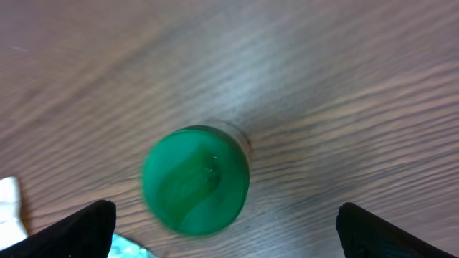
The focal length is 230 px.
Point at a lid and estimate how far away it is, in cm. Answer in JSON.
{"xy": [195, 178], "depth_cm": 13.0}
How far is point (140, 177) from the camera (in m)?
0.231
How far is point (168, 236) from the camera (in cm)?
23.1
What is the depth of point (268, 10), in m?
0.205
